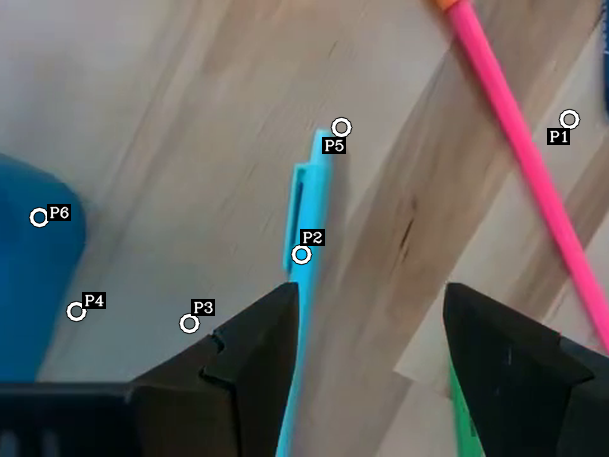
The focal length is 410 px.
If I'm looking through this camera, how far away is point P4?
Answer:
0.149m
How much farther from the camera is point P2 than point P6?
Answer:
0.024m
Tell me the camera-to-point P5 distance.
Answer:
0.142m
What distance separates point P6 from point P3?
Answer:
0.057m
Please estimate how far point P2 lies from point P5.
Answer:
0.046m
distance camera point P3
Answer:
0.150m
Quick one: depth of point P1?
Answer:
0.143m
